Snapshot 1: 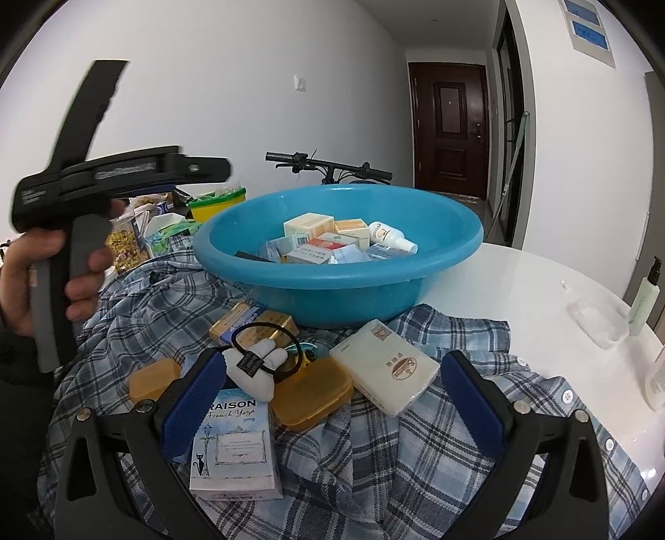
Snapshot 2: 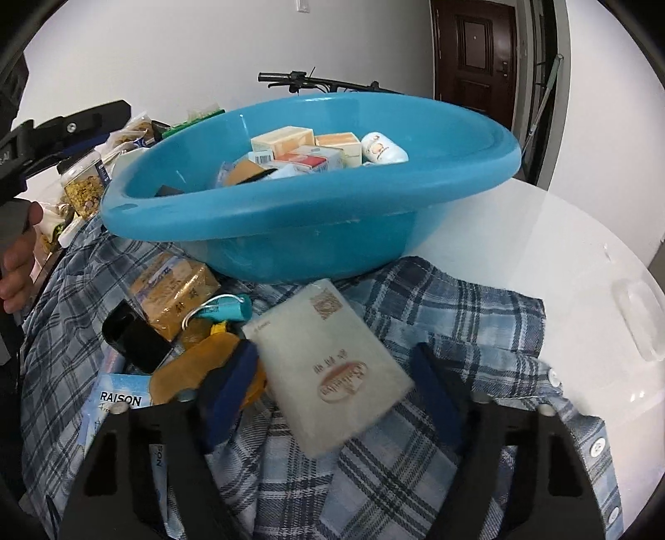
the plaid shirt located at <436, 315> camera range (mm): 147
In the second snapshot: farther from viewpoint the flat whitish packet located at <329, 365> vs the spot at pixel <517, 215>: spot at pixel <517, 215>
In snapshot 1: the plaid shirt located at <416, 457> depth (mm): 135
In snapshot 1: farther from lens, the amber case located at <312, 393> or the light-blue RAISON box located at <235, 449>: amber case
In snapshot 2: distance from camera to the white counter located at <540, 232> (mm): 197
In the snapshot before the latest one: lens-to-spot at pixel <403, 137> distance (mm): 2981
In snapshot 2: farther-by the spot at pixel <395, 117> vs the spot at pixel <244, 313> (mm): 112
